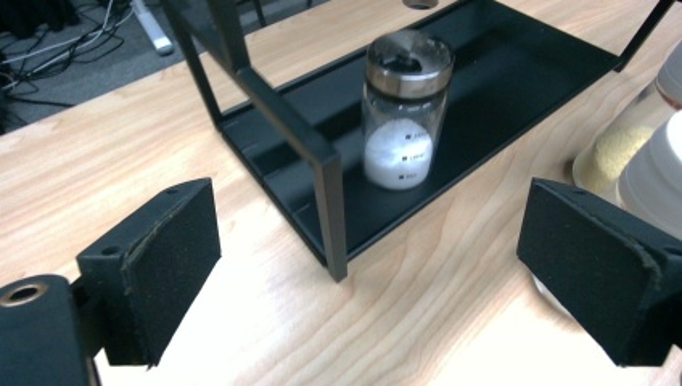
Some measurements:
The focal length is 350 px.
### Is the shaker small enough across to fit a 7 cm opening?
yes

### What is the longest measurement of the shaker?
10.7 cm

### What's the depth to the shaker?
21.6 cm

